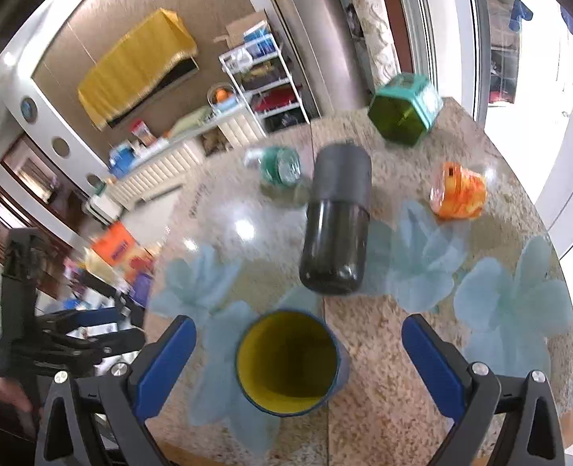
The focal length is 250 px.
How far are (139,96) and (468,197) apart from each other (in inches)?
85.48

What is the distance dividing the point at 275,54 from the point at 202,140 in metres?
1.03

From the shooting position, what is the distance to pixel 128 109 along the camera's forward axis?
5.246 ft

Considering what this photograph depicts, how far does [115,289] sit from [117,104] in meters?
1.60

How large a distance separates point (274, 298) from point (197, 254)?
0.18m

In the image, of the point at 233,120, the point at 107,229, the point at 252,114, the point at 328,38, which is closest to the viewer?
the point at 328,38

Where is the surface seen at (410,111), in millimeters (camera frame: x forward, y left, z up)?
(284, -171, 175)

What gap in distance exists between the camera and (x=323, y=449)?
17.9 cm

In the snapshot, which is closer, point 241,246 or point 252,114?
point 241,246

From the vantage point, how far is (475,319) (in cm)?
19.1

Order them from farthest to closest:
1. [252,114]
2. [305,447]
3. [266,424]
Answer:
[252,114], [266,424], [305,447]

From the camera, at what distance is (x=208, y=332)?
0.31 m

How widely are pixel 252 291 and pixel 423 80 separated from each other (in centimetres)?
40.9

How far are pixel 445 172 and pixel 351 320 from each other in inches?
7.76

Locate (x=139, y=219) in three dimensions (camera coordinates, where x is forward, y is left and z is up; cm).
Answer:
(214.2, 146.8, 15.2)

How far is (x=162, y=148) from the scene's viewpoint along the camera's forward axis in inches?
68.38

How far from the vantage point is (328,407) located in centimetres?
20.6

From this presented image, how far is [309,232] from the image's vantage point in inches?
10.24

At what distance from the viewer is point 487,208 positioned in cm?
24.5

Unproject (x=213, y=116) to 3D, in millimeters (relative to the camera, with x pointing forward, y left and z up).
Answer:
(1591, 535, 847)

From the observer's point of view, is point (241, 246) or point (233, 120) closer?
point (241, 246)

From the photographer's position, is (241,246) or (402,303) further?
(241,246)

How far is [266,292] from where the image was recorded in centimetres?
30.9
